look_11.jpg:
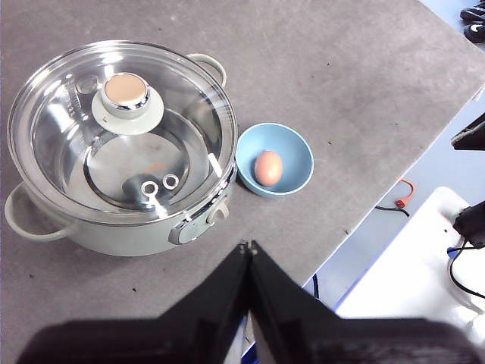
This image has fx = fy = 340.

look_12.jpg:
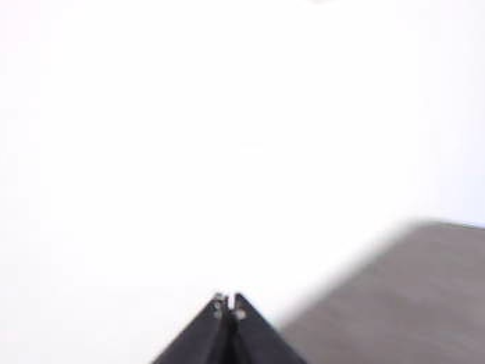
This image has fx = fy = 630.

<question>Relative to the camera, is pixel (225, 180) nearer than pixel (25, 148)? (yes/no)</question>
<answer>No</answer>
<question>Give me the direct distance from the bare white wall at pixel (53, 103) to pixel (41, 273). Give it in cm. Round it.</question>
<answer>21 cm</answer>
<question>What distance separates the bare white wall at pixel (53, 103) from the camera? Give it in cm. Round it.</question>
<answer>77 cm</answer>
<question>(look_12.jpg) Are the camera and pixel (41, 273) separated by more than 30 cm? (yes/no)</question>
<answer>Yes</answer>
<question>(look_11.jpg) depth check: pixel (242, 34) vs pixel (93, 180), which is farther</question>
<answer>Pixel (242, 34)</answer>
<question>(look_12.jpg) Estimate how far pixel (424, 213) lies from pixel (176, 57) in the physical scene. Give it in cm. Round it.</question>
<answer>64 cm</answer>
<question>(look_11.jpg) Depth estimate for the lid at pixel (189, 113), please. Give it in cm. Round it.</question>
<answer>49 cm</answer>
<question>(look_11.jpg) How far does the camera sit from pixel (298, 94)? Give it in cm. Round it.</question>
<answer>64 cm</answer>
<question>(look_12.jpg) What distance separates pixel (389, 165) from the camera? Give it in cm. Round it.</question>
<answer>119 cm</answer>
